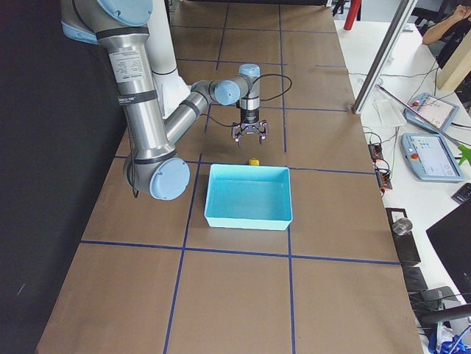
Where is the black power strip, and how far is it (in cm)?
(384, 183), 127.6 cm
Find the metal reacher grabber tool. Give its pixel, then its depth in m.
(464, 151), 1.329 m
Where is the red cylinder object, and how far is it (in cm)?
(352, 11), 201.8 cm
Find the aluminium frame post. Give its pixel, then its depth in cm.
(403, 12), 102.1 cm
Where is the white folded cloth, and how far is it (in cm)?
(385, 112), 159.2 cm
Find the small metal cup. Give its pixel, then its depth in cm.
(401, 226), 108.3 cm
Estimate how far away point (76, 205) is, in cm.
116.1
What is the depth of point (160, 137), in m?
0.69
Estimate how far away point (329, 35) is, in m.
1.90
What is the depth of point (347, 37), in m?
2.07
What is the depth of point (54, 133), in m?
0.96
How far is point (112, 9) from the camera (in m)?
0.54
